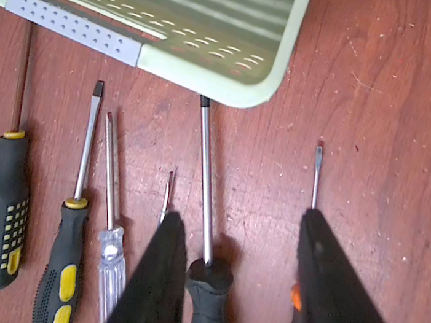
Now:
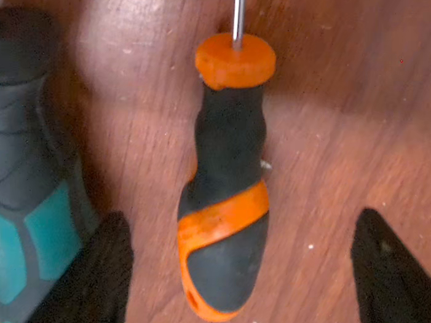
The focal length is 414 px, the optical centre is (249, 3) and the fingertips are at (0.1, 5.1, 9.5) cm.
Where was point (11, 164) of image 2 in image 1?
out of view
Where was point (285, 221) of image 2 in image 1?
out of view
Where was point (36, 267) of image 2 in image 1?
out of view
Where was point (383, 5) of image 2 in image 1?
[376, 275]
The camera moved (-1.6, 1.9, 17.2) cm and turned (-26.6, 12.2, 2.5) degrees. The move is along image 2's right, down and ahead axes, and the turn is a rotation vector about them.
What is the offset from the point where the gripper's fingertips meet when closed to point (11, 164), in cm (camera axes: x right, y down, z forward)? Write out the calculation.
Same point in image 1: out of view, so can't triangulate
Depth ≈ 10.0 cm
Right of the camera ≈ -5.7 cm
Down from the camera ≈ 3.6 cm
From the fingertips = (right, down, depth) − fingertips = (-5.7, 3.6, 10.0) − (0.1, 5.1, 9.5) = (-5.8, -1.5, 0.5) cm
If I closed now, would that point be between the fingertips? no
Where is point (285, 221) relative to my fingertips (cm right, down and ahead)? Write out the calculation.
Same point in image 1: out of view, so can't triangulate
Depth ≈ 13.4 cm
Right of the camera ≈ 1.2 cm
Down from the camera ≈ 6.6 cm
From the fingertips = (right, down, depth) − fingertips = (1.2, 6.6, 13.4) − (0.1, 5.1, 9.5) = (1.1, 1.5, 3.9) cm
If I closed now, would that point be between the fingertips? no
